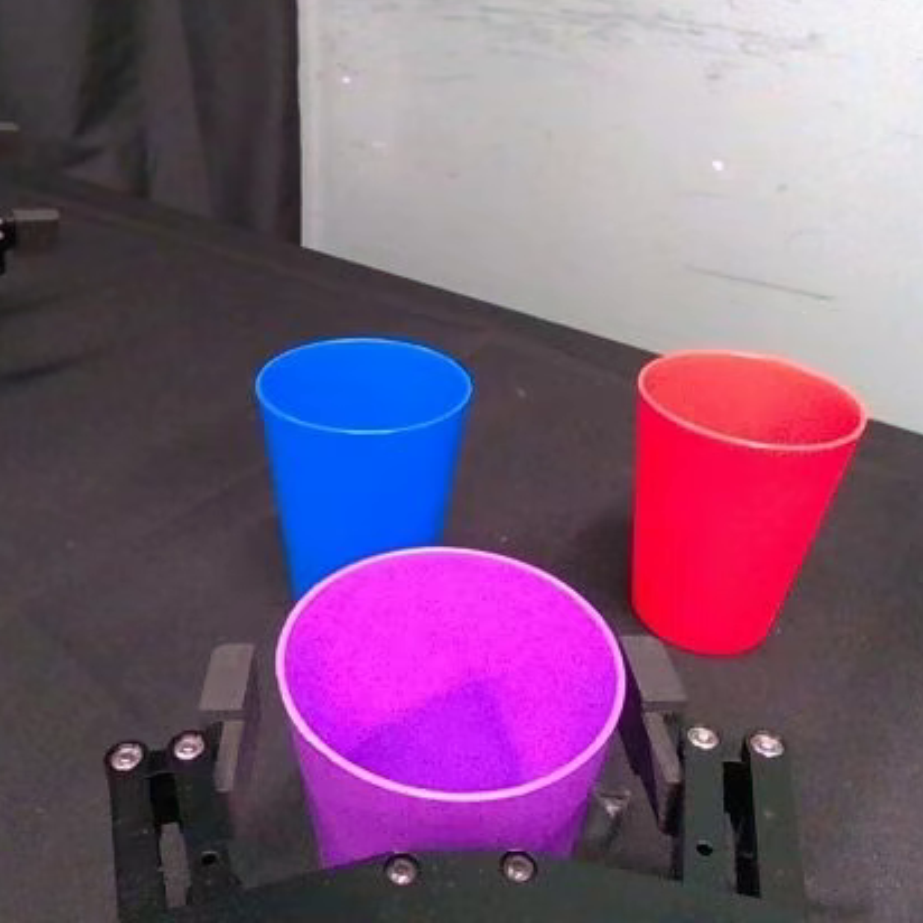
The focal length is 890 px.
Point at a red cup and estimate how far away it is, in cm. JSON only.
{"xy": [742, 498], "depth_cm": 24.1}
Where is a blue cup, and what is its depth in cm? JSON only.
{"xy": [361, 455], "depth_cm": 23.7}
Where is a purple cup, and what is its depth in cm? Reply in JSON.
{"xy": [451, 709], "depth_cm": 19.0}
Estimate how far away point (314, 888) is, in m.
0.118
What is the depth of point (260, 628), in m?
0.285
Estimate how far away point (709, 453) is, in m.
0.239
